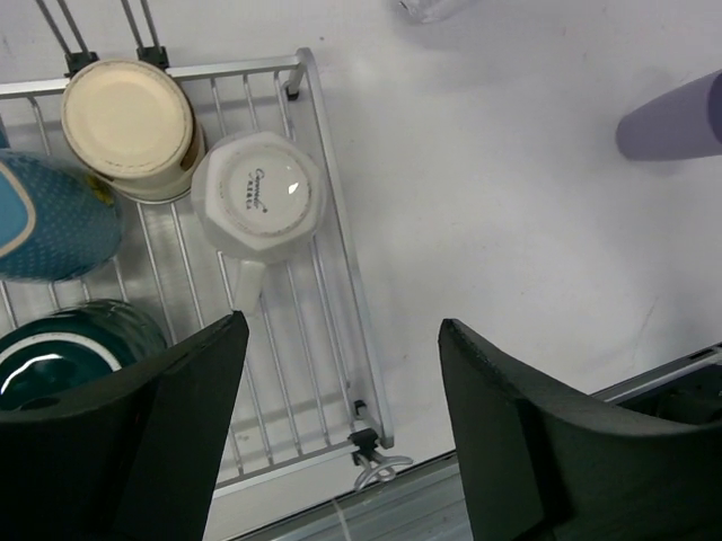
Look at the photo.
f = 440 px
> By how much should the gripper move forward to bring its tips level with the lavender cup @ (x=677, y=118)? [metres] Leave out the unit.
0.302
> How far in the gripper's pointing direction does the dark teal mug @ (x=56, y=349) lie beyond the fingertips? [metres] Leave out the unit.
0.032
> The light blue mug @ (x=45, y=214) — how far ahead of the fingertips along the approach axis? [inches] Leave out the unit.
3.0
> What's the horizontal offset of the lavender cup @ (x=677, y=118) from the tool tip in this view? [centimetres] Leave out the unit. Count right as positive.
+30.5
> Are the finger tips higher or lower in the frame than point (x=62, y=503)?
higher
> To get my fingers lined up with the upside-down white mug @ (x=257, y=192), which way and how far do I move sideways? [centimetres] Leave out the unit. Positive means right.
-4.9
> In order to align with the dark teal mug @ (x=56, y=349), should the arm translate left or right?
left
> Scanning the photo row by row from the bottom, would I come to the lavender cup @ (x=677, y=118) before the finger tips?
no
